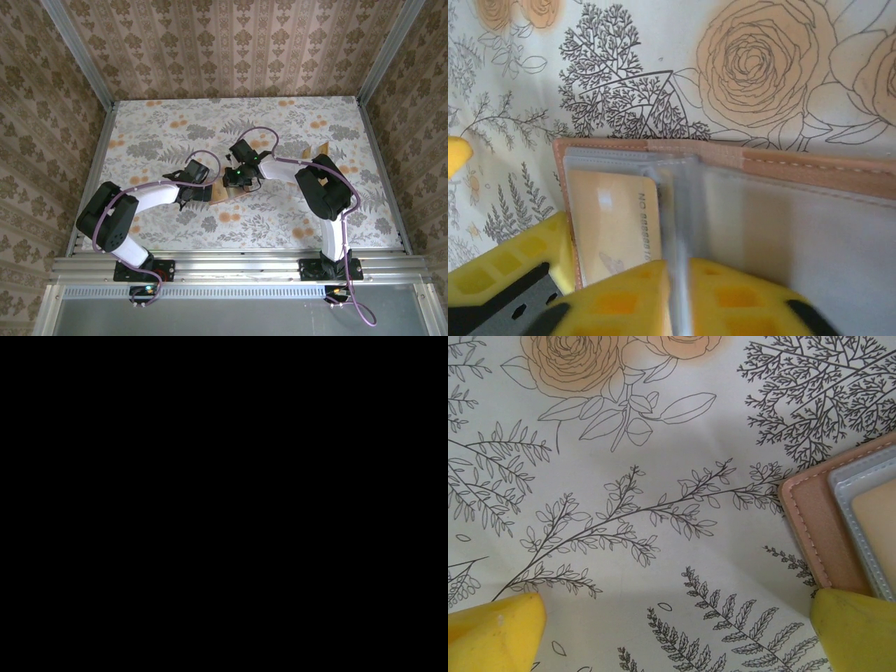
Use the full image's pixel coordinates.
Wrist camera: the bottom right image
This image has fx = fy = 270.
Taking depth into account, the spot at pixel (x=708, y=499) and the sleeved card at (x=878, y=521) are 57 mm apart.
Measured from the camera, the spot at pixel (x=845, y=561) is 90 mm away.
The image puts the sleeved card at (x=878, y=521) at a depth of 89 mm.
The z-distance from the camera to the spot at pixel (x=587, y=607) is 99 mm.
